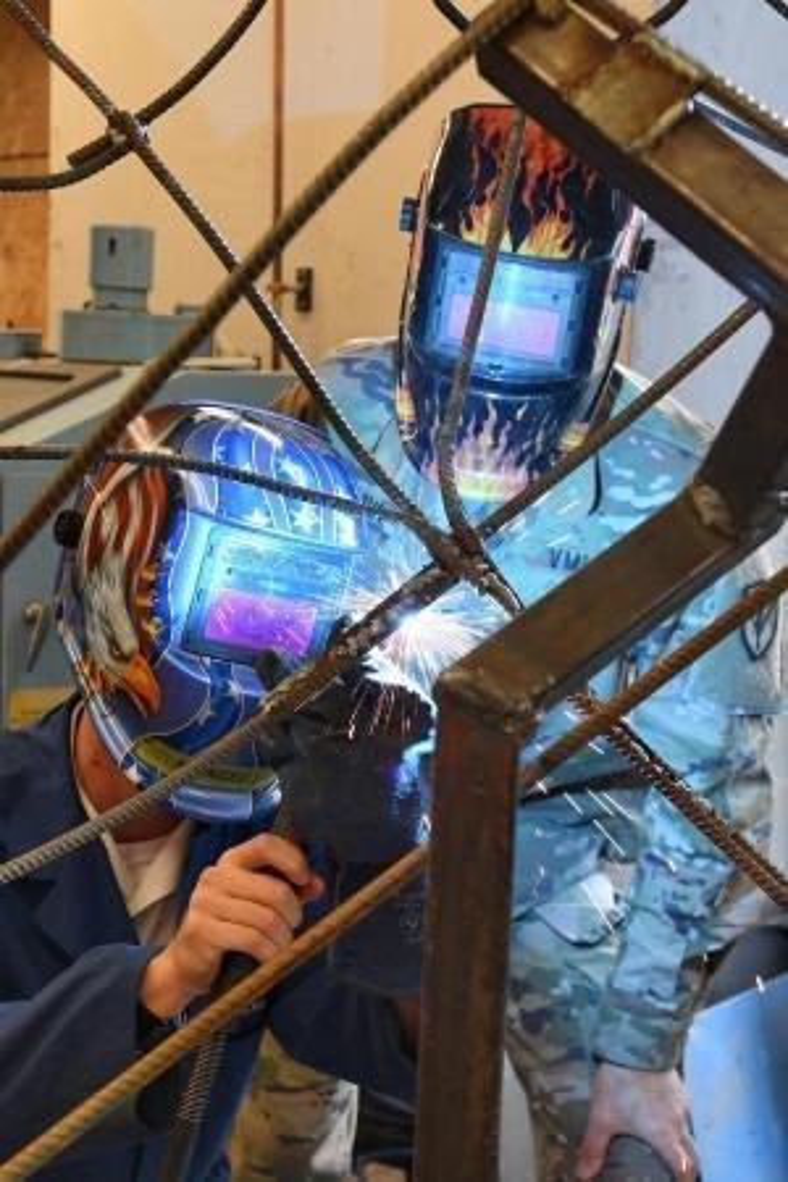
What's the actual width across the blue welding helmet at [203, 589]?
About 0.21 m
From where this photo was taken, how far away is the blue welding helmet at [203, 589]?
About 1.71 m
